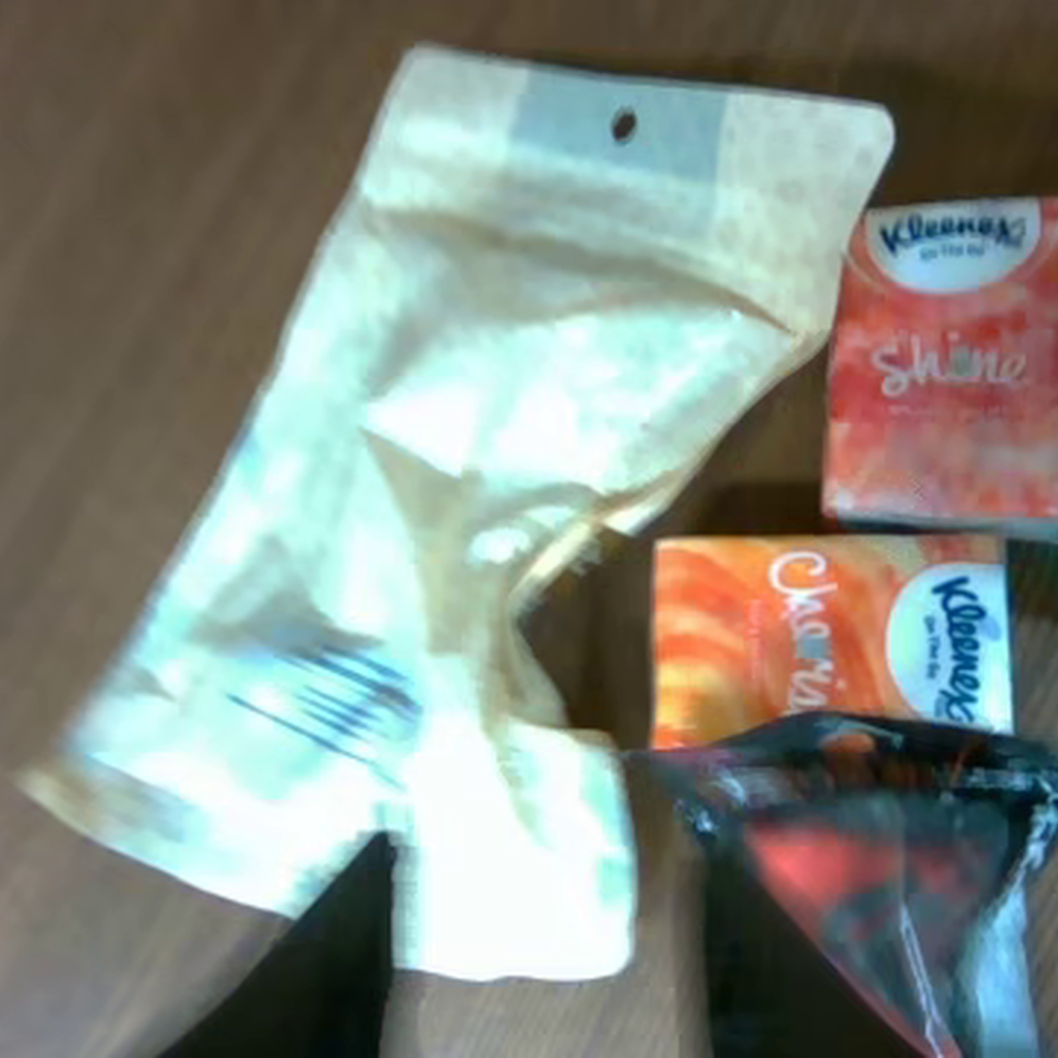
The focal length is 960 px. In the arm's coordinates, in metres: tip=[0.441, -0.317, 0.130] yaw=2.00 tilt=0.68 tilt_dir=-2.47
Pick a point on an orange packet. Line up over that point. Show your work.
Orange packet: pixel (806, 621)
Spot straight below the gripper: (660, 800)
Gap right in the picture ≈ 0.034 m
Gap up in the picture ≈ 0.039 m
Picture right, in the arm's axes = (cos(yaw), sin(yaw)) = (cos(2.00), sin(2.00)) = (-0.416, 0.909)
Picture up, in the arm's axes = (-sin(yaw), cos(yaw)) = (-0.909, -0.416)
Move = gap right × picture right + gap up × picture up = 0.034 × (-0.416, 0.909) + 0.039 × (-0.909, -0.416) = (-0.050, 0.015) m
New position = tip + move = (0.441, -0.317) + (-0.050, 0.015) = (0.391, -0.302) m
Length of the move = √((-0.050)² + 0.015²) = 0.052 m
Already lined up (within 0.02 m)? 0.052 ≥ 0.02, so no
